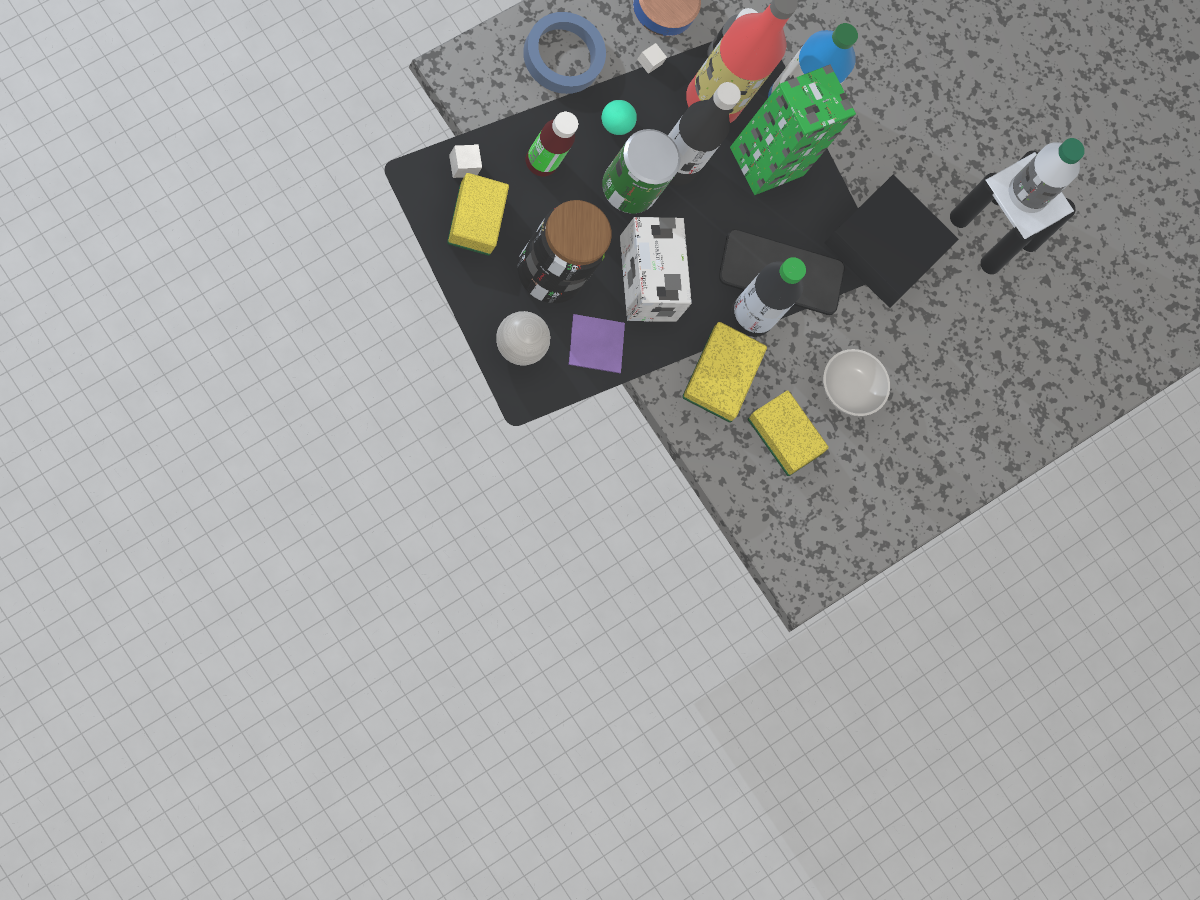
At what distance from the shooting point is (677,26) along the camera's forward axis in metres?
4.52

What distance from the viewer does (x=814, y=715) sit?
5.13 metres

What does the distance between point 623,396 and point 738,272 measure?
0.78m

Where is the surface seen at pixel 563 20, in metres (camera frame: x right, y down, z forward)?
(-0.047, -0.552, 4.482)

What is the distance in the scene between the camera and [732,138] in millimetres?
4523

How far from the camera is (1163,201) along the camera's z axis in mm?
4666

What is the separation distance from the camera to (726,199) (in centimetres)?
449.4

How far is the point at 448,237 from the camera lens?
14.341 ft

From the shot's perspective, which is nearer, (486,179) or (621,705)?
(486,179)

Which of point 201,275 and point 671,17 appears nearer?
point 671,17

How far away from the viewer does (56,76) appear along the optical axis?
5.12 metres

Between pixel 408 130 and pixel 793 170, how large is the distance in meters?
0.95

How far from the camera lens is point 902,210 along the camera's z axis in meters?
4.50

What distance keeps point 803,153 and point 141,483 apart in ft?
3.77

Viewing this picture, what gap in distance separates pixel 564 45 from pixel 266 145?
817 mm

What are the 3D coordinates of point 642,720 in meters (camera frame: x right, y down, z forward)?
(0.062, 0.393, 5.062)
